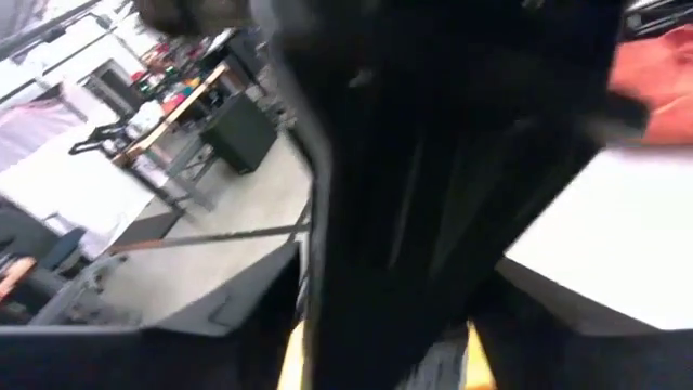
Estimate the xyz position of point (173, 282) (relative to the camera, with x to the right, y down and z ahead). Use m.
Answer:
(-1.358, 0.650, 2.706)

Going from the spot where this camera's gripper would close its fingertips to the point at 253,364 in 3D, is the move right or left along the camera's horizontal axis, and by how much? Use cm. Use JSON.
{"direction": "left", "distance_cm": 2.9}

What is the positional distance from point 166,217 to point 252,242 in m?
1.763

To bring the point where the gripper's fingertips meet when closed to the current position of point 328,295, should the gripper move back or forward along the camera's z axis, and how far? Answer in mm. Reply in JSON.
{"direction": "back", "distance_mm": 48}

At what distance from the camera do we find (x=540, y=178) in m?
0.057

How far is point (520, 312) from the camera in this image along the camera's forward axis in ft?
0.235

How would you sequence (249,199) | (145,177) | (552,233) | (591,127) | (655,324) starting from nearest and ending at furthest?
(591,127) → (655,324) → (552,233) → (249,199) → (145,177)

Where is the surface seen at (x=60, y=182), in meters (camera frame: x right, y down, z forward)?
(-2.964, -0.162, 3.562)

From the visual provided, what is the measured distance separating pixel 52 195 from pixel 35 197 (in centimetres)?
13.2

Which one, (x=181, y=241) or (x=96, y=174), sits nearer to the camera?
(x=181, y=241)

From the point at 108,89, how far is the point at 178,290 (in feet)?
6.767

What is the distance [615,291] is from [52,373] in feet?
1.141

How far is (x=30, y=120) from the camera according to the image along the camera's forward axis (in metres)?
3.420

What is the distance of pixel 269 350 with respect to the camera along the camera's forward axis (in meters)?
0.077

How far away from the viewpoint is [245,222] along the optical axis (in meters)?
2.727

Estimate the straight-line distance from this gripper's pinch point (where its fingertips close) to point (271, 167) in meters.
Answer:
3.210

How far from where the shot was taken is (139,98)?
3372 mm

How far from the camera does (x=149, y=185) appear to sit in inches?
132.99

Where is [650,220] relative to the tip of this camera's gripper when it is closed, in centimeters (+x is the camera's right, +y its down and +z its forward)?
(25.0, 0.0, 19.0)

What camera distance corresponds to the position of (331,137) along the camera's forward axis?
52 millimetres

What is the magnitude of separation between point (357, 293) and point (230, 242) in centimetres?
275.1

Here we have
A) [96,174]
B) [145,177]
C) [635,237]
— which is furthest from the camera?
[96,174]

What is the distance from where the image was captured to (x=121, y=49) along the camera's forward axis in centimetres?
381.3

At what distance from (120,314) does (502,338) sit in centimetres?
303.5

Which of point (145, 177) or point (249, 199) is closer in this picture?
point (249, 199)

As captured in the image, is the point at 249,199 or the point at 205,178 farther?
the point at 205,178

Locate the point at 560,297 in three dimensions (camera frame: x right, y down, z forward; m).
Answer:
(0.042, 0.020, 0.069)
